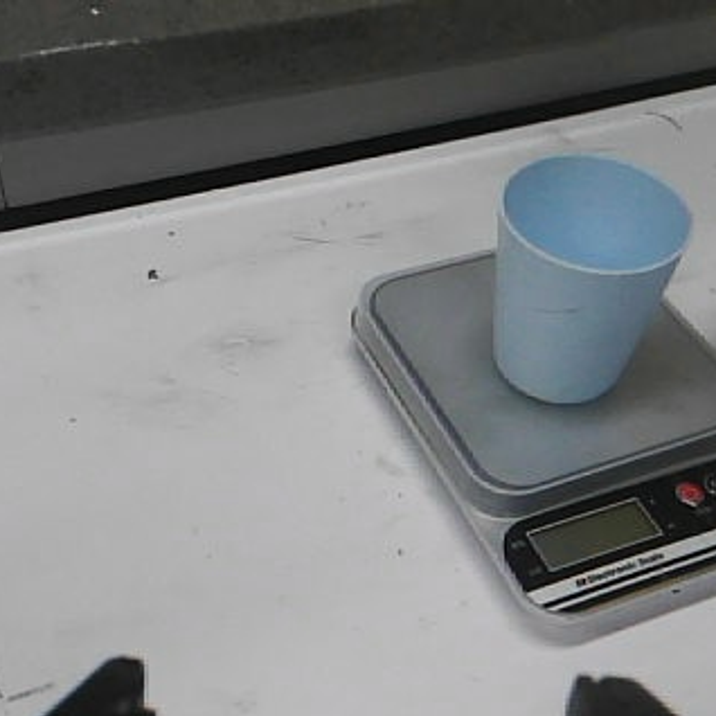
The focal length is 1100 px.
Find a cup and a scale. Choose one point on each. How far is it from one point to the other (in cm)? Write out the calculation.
Cup: at (591, 226), depth ~ 46.5 cm
Scale: at (620, 507), depth ~ 46.3 cm
Offset in the image plane ~ 11.9 cm
Depth offset = 46.5 - 46.3 = 0.2 cm
Straight-line distance = sqrt(offset in the image plane**2 + depth offset**2) = sqrt(11.9**2 + 0.2**2) = 11.9 cm
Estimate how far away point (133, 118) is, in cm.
57.8
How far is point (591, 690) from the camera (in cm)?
11.6
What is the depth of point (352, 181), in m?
0.644
